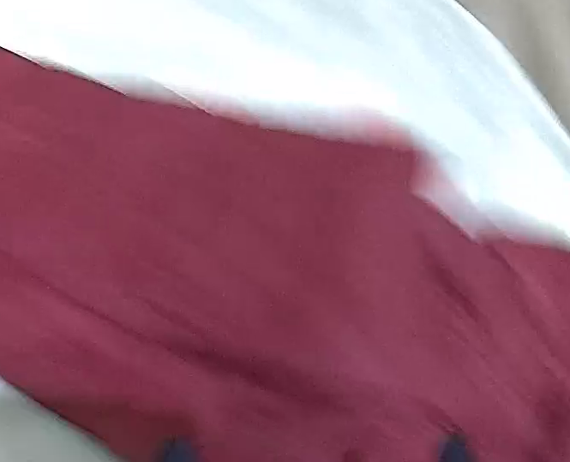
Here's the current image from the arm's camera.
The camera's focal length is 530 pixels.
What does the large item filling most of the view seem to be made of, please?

Fabric

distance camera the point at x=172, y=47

Approximately 32.9 cm.

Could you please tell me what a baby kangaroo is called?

A joey

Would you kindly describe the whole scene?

A blurry close-up shows a dark red, softly creased piece of cloth stretching across most of the view. Something white with a curved edge lies above it, with a greyish-beige area in the top right corner. Two small dark shapes poke in at the bottom edge.

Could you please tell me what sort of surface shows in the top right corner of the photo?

A plain greyish-beige surface

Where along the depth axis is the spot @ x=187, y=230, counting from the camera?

22.7 cm, roughly.

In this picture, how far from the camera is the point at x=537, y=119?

Close to 39.5 cm.

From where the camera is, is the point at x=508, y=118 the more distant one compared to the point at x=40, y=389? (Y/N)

Y

